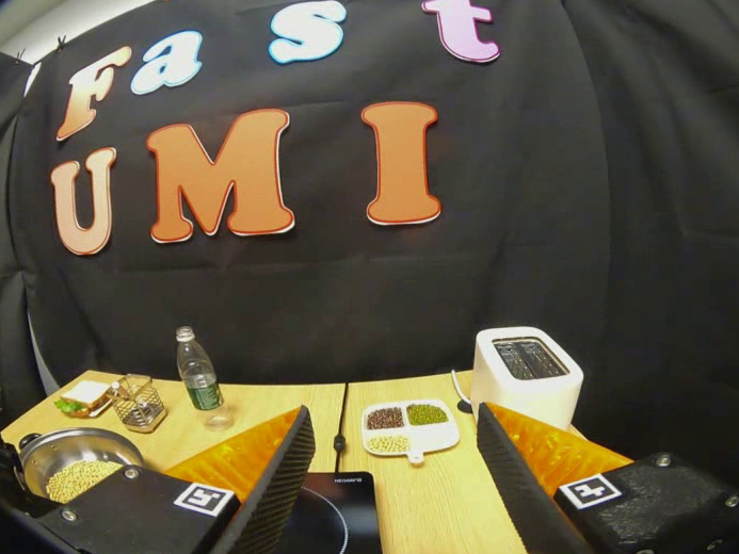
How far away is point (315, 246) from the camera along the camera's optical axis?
27.35 inches

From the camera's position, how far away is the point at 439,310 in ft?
2.419

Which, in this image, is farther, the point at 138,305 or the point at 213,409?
the point at 138,305

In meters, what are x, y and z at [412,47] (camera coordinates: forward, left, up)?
(0.613, -0.091, 0.601)

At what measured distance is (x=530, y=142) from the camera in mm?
672

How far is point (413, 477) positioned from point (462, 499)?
0.263 ft

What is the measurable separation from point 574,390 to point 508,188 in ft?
1.735

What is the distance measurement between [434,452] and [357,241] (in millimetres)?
474

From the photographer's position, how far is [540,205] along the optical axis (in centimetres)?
70.2

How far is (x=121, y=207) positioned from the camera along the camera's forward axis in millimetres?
646

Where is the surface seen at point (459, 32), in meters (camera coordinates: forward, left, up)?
(0.610, -0.212, 0.683)

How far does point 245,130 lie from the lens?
2.076 ft

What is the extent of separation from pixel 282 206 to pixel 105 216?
1.566 feet

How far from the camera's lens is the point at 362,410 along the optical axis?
0.572m

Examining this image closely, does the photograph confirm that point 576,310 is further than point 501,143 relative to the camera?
Yes

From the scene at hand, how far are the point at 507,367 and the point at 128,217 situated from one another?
0.842 meters

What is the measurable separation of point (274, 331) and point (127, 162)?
0.594m

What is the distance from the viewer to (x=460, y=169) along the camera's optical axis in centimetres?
67.8

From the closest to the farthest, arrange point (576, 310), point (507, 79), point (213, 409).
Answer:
point (213, 409) → point (507, 79) → point (576, 310)

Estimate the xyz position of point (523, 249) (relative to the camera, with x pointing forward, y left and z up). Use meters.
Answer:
(0.721, -0.350, 0.068)

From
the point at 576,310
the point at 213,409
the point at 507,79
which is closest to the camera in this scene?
the point at 213,409

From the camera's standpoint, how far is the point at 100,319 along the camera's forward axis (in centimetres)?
68.1
